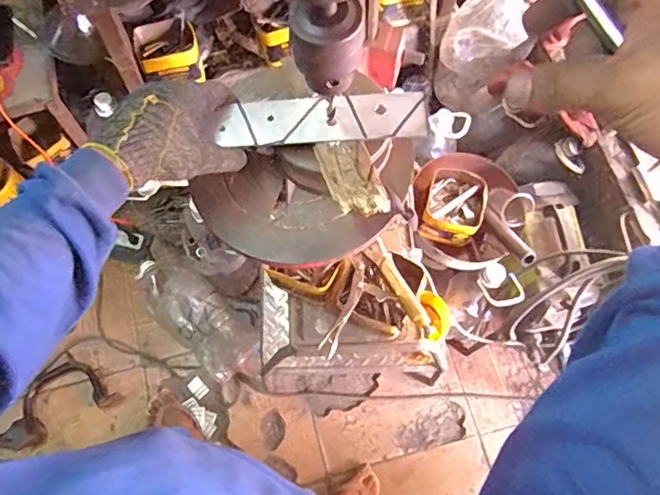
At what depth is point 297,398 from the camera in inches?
52.30

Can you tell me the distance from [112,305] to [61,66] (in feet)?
1.975

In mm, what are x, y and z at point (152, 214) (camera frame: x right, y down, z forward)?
(-478, -85, 1405)

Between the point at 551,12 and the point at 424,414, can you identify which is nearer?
the point at 551,12

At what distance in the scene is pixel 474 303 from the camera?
1.132m

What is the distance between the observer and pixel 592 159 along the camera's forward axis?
3.555ft

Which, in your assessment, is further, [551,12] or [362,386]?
[362,386]

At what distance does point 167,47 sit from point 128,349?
753 millimetres

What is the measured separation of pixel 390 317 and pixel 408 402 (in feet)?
1.993

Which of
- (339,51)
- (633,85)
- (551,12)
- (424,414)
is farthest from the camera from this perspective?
(424,414)

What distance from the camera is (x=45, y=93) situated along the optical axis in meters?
1.114

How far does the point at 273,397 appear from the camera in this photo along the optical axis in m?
1.325

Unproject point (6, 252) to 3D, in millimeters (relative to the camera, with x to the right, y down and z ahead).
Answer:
(-240, 4, 385)

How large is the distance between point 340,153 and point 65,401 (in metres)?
1.146

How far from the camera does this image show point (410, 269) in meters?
0.839

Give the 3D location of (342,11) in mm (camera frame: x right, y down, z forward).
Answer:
(8, -168, 383)

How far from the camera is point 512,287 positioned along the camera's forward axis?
1.083 meters

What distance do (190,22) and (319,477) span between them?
42.31 inches

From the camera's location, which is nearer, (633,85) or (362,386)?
(633,85)

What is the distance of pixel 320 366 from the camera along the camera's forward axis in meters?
1.137

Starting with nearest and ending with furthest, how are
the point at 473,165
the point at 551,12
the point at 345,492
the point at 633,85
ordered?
the point at 633,85, the point at 551,12, the point at 473,165, the point at 345,492

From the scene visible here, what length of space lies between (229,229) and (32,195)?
0.199 metres

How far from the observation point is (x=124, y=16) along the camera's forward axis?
1086mm
